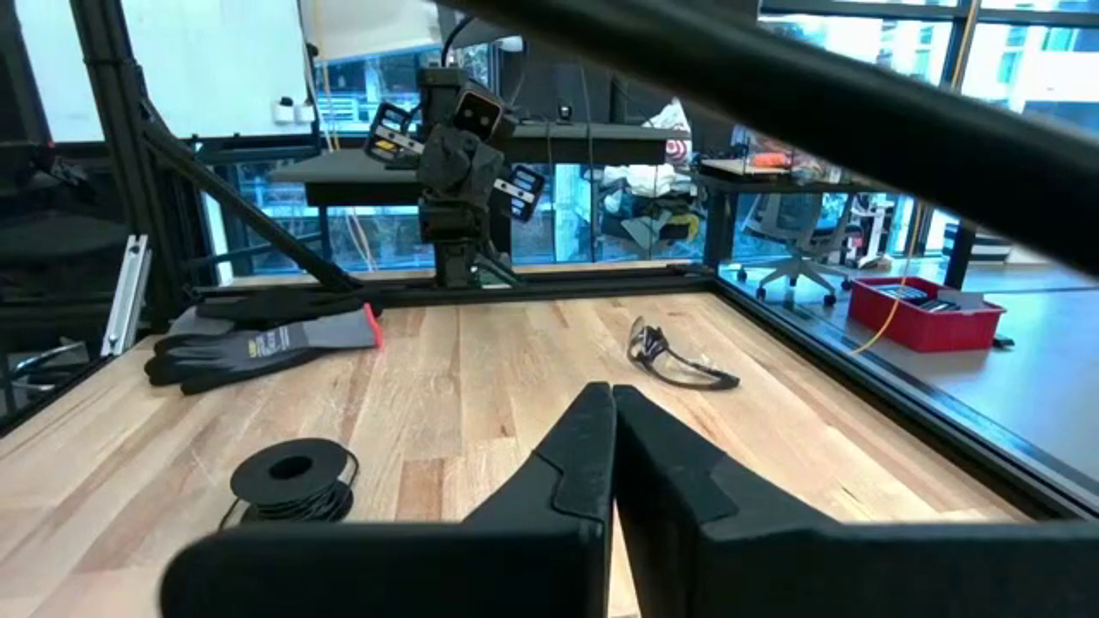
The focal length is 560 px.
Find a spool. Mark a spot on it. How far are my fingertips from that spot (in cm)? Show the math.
Where the fingertips would meet: pixel (613, 405), depth: about 10.9 cm
Spool: pixel (292, 488), depth: about 32.9 cm
Ahead = object depth - fingertip depth = 32.9 - 10.9 = 22.0 cm
Right of the fingertips: about -17.0 cm
Down from the fingertips: about 8.8 cm
Straight-line distance = sqrt(ahead^2 + right^2 + down^2) = sqrt(22.0^2 + (-17.0)^2 + 8.8^2) = 29.2 cm
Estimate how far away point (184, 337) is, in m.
0.56
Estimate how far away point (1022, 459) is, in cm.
39.2
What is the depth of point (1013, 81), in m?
3.75
